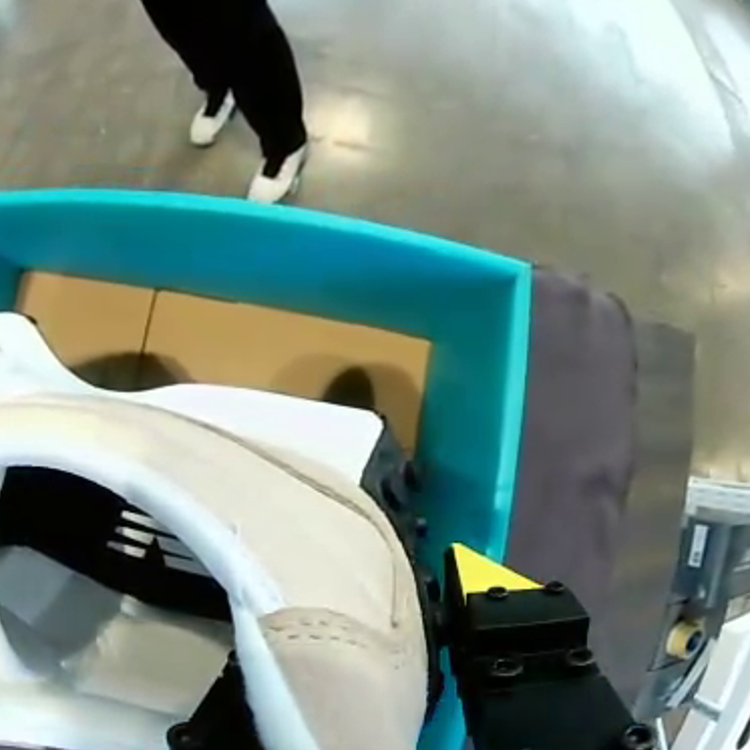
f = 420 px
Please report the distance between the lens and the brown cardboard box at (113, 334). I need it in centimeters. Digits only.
25.2
